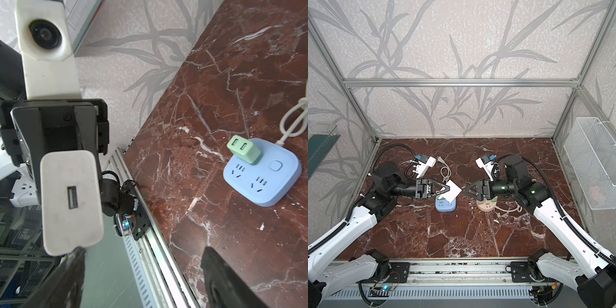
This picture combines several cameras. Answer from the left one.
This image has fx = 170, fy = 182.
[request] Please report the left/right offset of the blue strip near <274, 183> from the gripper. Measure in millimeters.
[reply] From here, 219 mm to the right.
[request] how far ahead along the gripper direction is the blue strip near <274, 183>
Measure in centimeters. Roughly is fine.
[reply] Something like 17 cm.
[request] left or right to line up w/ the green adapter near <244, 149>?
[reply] Right, no doubt.
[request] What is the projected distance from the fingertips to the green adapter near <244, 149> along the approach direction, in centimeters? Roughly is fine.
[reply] That'd be 20 cm.
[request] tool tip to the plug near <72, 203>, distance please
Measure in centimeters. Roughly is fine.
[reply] The gap is 5 cm.
